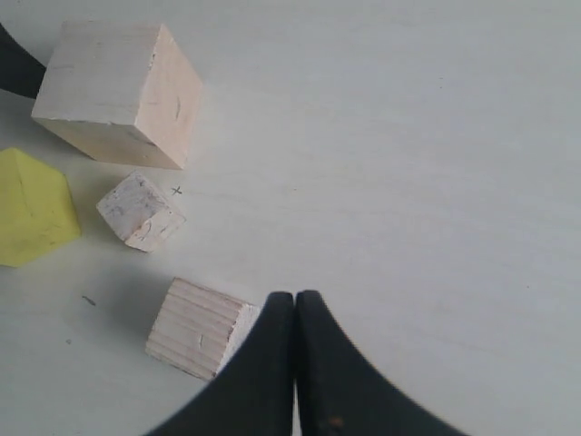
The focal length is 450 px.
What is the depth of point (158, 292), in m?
0.339
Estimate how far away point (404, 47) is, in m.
0.362
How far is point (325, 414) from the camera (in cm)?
6.5
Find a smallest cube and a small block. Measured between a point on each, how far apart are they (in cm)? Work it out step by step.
Smallest cube: pixel (140, 213), depth ≈ 31.5 cm
Small block: pixel (202, 324), depth ≈ 27.6 cm
Offset across the image ≈ 8.4 cm
Depth offset = 31.5 - 27.6 = 3.9 cm
Distance = √(offset across the image² + depth offset²) = √(8.4² + 3.9²) = 9.3 cm
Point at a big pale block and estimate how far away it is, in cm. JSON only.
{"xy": [120, 91], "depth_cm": 29.8}
